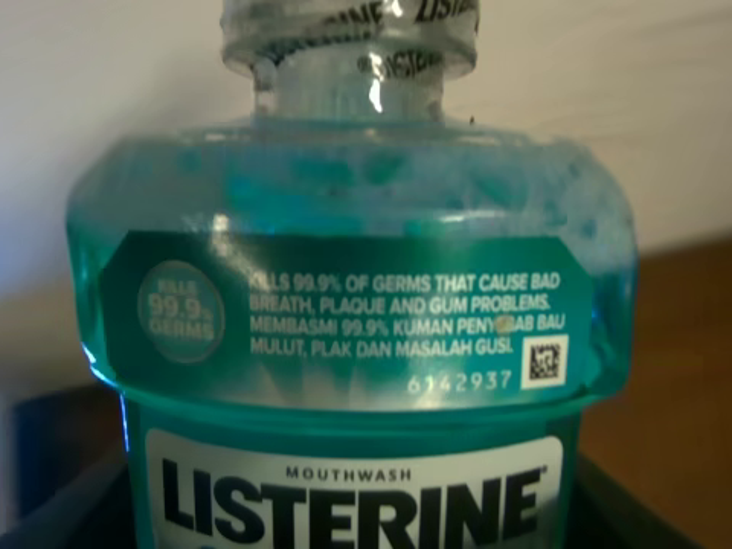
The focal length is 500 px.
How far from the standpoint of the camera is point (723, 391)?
327 mm

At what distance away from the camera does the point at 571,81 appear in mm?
245

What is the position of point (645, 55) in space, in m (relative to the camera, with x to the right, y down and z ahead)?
(0.135, -0.106, 0.243)

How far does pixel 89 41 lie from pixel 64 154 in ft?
0.179

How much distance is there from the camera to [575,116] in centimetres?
26.4

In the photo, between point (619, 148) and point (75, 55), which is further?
point (619, 148)

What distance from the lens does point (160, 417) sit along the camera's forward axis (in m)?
0.061

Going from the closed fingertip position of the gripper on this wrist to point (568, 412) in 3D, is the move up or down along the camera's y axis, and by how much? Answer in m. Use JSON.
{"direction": "up", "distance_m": 0.018}

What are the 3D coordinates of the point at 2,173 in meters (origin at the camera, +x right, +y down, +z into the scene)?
(-0.161, -0.045, 0.210)

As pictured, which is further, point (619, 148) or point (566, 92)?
point (619, 148)

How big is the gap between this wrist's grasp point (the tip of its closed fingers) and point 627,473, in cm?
27.6

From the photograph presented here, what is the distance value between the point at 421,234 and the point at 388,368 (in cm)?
1.5

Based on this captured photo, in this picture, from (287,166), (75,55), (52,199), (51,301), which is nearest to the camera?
(287,166)

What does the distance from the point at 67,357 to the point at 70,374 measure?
1.9cm

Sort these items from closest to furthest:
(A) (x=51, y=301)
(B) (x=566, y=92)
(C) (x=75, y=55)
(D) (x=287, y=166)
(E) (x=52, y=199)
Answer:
(D) (x=287, y=166) < (C) (x=75, y=55) < (E) (x=52, y=199) < (B) (x=566, y=92) < (A) (x=51, y=301)

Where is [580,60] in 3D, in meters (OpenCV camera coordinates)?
(0.101, -0.101, 0.236)

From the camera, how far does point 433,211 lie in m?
0.054

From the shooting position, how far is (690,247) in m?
0.390

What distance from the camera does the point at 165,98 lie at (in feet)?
0.676

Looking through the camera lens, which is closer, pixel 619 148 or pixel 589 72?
pixel 589 72

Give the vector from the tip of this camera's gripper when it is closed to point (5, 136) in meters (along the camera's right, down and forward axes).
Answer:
(-0.146, -0.092, 0.103)

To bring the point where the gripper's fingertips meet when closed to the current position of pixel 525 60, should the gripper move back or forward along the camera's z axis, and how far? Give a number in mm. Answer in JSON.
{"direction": "forward", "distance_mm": 134}

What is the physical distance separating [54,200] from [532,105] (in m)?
0.239

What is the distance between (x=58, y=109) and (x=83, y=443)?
0.234 meters

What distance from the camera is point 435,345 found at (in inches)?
2.18

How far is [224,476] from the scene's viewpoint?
59mm
